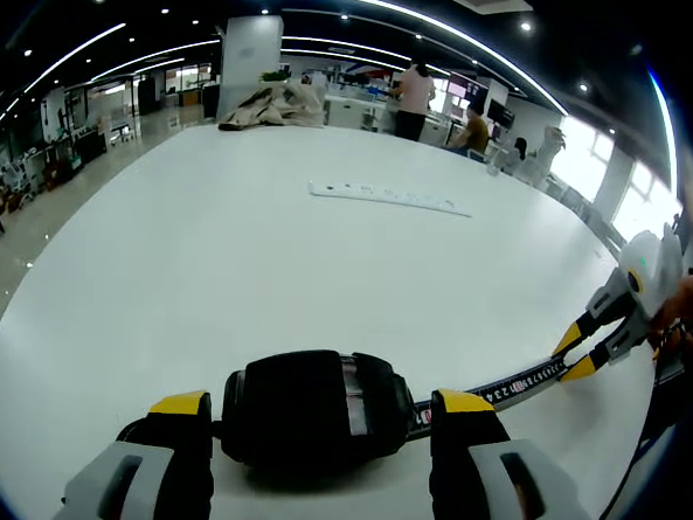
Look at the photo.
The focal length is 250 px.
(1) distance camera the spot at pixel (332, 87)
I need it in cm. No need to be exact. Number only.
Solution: 470
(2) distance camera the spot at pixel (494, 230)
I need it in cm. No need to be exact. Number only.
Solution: 41
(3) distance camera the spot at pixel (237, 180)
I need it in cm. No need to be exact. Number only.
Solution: 36
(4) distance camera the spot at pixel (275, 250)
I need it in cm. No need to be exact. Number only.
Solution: 25
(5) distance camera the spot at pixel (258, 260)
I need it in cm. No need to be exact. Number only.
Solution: 23
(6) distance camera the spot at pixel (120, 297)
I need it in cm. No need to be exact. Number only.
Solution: 16
